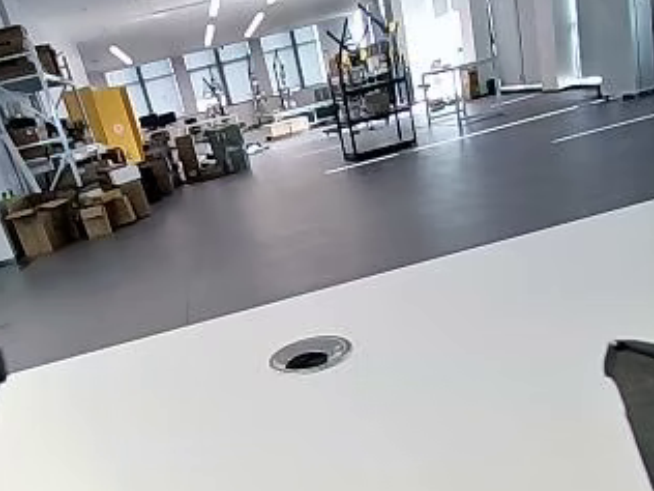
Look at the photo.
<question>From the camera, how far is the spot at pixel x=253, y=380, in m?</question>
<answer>0.413 metres</answer>
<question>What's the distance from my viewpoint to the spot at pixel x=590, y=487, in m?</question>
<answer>0.234 metres</answer>
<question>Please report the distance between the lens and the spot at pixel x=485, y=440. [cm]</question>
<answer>28.5 centimetres</answer>
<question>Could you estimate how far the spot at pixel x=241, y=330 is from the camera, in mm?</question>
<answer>521 millimetres</answer>
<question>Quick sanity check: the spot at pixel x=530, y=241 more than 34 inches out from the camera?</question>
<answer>nope</answer>
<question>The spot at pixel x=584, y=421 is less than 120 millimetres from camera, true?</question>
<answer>nope</answer>
